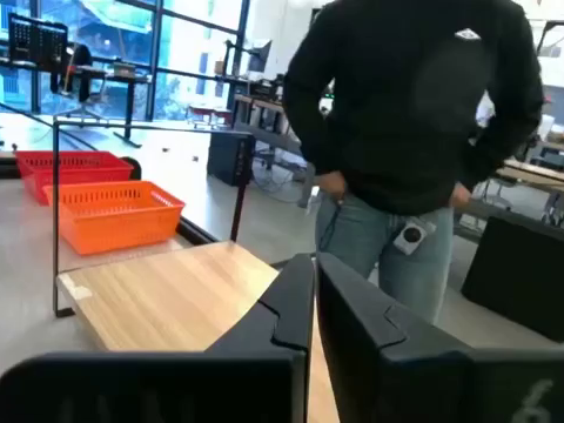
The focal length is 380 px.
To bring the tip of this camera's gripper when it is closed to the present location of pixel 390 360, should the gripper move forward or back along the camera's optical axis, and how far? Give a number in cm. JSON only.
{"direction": "back", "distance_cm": 5.5}

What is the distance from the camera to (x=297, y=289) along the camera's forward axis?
0.265ft

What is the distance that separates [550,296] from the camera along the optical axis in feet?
5.928

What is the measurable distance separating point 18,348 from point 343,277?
0.337 m

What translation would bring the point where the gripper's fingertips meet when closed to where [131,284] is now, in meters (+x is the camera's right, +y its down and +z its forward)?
(-0.154, 0.051, 0.252)

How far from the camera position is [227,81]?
4211mm

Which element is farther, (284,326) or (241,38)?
(241,38)

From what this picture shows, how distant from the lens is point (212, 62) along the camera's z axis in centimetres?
417.2

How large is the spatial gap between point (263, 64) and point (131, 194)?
3817 mm

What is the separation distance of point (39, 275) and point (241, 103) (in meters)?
4.029

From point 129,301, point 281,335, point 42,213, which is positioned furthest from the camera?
point 42,213

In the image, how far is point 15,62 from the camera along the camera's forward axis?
3618 millimetres

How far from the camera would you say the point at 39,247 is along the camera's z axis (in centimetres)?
46.6

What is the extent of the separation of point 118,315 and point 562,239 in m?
2.038

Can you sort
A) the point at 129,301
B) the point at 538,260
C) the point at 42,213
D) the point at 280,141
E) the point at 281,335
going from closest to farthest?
1. the point at 281,335
2. the point at 129,301
3. the point at 42,213
4. the point at 538,260
5. the point at 280,141

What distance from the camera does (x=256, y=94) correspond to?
4.142 m

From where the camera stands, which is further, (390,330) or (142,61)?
(142,61)

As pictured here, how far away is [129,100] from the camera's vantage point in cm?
439.0

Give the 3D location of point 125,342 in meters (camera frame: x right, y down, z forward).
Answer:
(-0.119, 0.099, 0.289)

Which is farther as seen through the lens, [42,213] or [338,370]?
[42,213]

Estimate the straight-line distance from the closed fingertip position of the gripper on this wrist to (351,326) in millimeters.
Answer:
40

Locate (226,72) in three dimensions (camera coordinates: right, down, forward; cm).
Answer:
(-61.3, -153.1, 420.3)

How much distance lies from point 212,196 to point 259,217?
16.83 inches

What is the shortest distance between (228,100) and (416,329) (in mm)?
4456

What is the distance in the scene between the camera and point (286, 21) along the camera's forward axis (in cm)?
386.4

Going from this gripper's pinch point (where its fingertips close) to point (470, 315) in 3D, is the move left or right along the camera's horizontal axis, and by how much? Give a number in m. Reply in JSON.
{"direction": "right", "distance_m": 0.919}

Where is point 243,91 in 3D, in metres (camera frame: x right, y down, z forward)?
(-0.422, -1.330, 4.226)
